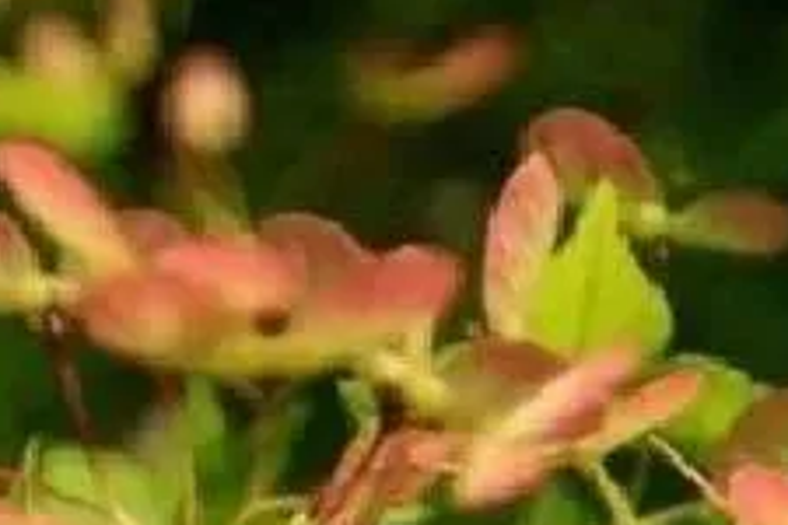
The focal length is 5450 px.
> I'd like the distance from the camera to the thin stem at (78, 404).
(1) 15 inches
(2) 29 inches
1
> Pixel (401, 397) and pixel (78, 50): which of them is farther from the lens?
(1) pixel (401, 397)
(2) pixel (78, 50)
2
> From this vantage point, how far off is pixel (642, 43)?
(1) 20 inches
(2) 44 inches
1
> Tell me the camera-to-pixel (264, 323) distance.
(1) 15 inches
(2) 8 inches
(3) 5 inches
1
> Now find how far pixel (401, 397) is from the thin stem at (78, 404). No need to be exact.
1 inch
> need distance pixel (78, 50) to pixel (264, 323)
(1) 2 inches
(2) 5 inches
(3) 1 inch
2
